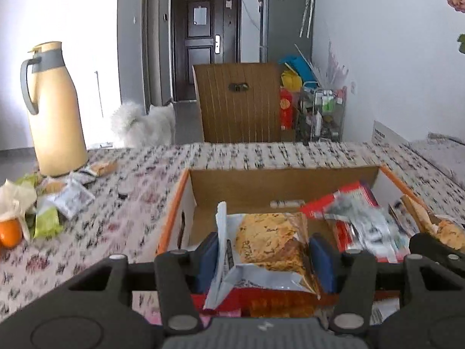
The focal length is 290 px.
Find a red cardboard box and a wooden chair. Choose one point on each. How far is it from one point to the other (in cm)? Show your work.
Red cardboard box: pixel (175, 216), depth ≈ 32.7 cm
Wooden chair: pixel (239, 101), depth ≈ 121.5 cm
Offset in the image plane ≈ 35.2 cm
Depth offset = 121.5 − 32.7 = 88.8 cm
Straight-line distance = √(offset in the image plane² + depth offset²) = √(35.2² + 88.8²) = 95.5 cm
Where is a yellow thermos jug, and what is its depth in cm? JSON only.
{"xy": [57, 111], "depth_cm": 49.7}
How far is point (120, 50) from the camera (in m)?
2.344
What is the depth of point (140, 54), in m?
2.943
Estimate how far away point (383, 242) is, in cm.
26.3
